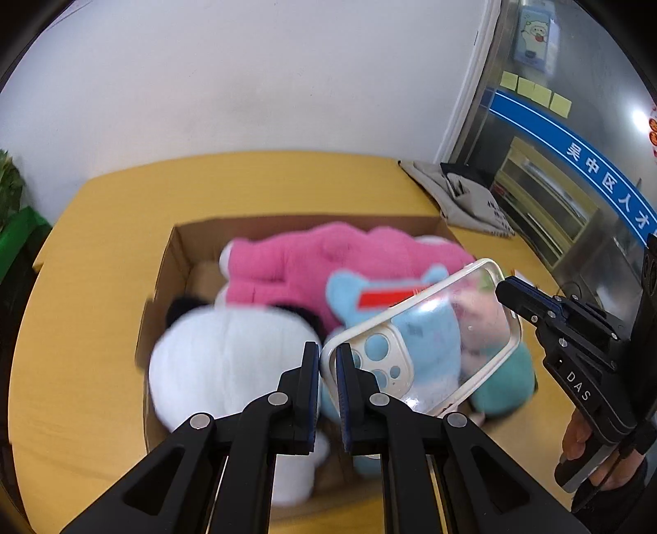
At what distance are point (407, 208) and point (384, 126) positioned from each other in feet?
1.198

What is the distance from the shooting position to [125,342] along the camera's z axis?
25.6 cm

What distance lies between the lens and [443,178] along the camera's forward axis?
0.687m

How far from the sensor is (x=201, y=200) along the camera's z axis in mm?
479

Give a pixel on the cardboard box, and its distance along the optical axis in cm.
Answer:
[181,255], 31.4 cm

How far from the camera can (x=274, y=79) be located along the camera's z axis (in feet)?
1.705

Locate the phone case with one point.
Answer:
(427, 333)

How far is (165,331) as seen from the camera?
223mm

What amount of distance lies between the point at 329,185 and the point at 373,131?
1.106ft

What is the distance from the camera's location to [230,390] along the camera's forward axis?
0.151m

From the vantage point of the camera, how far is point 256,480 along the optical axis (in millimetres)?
41

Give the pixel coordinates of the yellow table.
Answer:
(82,312)

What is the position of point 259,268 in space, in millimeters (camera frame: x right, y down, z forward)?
(-79, -16, 298)

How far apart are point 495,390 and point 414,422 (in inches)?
9.89

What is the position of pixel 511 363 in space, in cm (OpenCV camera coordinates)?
(21.7, 9.5, 22.2)

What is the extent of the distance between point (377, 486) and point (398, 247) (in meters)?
0.292

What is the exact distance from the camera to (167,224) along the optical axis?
16.25 inches

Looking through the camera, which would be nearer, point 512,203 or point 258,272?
point 258,272

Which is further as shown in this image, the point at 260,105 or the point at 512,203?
the point at 512,203

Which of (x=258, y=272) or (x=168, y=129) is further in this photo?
(x=168, y=129)
